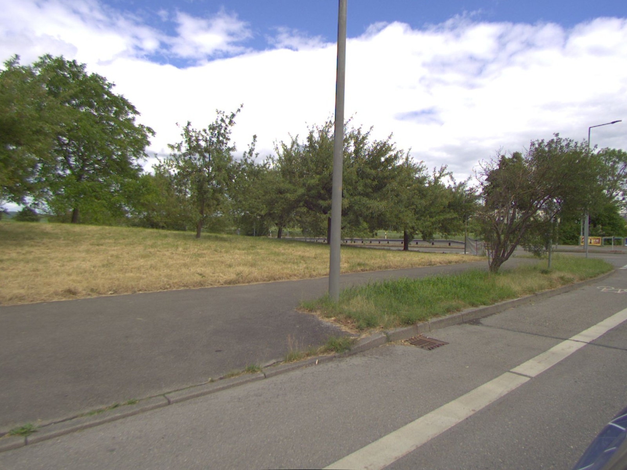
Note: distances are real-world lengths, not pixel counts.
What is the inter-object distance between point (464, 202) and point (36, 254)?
2199 centimetres

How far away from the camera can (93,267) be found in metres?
8.47

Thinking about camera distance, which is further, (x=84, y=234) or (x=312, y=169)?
(x=312, y=169)

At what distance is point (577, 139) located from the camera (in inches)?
391

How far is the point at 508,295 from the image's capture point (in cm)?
813

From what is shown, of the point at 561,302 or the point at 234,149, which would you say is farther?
the point at 234,149

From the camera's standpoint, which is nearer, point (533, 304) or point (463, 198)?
point (533, 304)

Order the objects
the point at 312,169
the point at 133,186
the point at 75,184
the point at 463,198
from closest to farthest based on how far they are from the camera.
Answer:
the point at 312,169 → the point at 75,184 → the point at 133,186 → the point at 463,198

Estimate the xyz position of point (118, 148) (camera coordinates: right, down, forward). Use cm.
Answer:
(-1086, -462, 2143)

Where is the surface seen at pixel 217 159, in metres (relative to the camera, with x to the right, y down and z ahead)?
(-3.69, -2.78, 14.82)

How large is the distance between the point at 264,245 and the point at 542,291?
957 cm

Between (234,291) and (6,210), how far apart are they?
22.4 meters

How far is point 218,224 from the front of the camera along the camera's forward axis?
4142cm

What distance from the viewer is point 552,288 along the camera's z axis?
31.2ft

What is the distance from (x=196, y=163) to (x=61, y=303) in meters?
11.1

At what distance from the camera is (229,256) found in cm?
1163

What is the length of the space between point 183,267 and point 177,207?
988 inches

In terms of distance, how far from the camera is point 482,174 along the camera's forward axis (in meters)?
10.9

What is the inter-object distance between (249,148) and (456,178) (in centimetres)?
1569

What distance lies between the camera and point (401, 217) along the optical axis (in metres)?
20.5

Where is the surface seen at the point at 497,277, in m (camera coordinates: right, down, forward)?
(4.31, 0.97, 9.22)

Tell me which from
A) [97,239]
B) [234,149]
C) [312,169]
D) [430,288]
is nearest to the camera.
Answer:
[430,288]

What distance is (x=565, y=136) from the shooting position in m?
10.2
